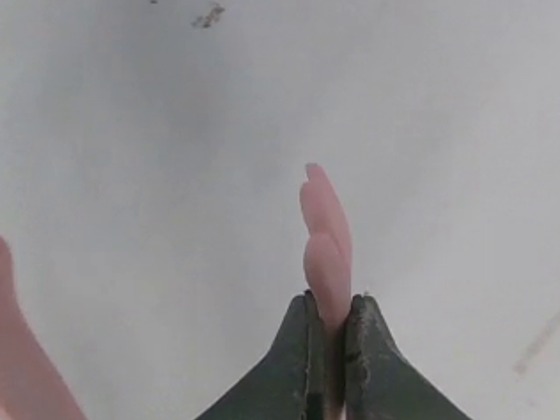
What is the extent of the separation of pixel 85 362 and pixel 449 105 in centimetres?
12.4

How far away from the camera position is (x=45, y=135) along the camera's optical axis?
181mm

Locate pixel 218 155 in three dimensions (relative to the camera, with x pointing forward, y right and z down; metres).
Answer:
(0.187, -0.016, -0.015)

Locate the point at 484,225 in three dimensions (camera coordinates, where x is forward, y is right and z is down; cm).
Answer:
(20.1, 6.1, 0.5)

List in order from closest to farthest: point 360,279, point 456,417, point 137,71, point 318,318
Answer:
point 456,417
point 318,318
point 137,71
point 360,279

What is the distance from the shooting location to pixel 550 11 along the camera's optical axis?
18.8cm

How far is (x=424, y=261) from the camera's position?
0.660ft

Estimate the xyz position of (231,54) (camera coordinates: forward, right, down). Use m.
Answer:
(0.181, -0.012, -0.040)

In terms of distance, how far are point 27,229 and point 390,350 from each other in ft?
0.38

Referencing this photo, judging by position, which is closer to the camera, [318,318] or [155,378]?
[318,318]

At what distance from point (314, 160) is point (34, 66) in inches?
2.92

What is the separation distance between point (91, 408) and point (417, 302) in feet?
0.32

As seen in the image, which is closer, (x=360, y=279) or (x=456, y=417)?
(x=456, y=417)

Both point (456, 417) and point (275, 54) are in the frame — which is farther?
point (275, 54)

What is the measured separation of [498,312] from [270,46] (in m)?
0.10

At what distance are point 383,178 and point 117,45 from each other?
0.08m

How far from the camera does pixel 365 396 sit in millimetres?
89

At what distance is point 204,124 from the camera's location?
7.27 inches

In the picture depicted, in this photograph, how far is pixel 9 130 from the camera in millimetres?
180

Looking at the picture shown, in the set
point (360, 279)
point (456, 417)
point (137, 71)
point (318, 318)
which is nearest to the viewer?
point (456, 417)

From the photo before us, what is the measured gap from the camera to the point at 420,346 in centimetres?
20.8

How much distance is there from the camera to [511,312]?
8.22 inches

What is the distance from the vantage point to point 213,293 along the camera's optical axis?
0.643 ft
